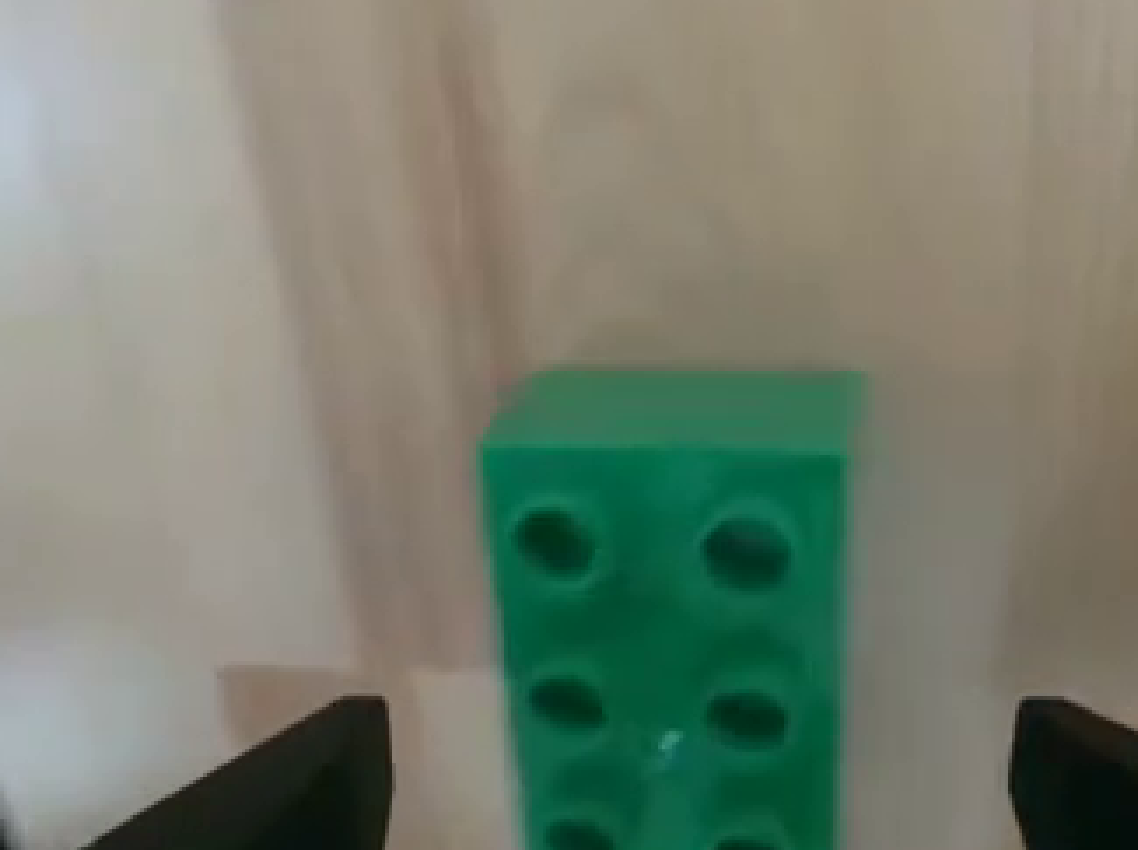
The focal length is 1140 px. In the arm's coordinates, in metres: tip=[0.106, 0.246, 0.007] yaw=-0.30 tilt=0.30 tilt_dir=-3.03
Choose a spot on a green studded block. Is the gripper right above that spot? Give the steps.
Green studded block: pixel (674, 729)
Spot straight below the gripper: (720, 734)
Gap right in the image ≈ -0.004 m
Gap up in the image ≈ 0.005 m
Image right, in the arm's axes = (cos(yaw), sin(yaw)) = (cos(-0.30), sin(-0.30)) = (0.955, -0.296)
Image up, in the arm's axes = (-sin(yaw), cos(yaw)) = (0.296, 0.955)
Move = gap right × image right + gap up × image up = -0.004 × (0.955, -0.296) + 0.005 × (0.296, 0.955) = (-0.002, 0.006) m
New position = tip + move = (0.106, 0.246) + (-0.002, 0.006) = (0.104, 0.252) m
Distance to move = √((-0.002)² + 0.006²) = 0.006 m
Lined up (within 0.02 m)? 0.006 < 0.02, so yes
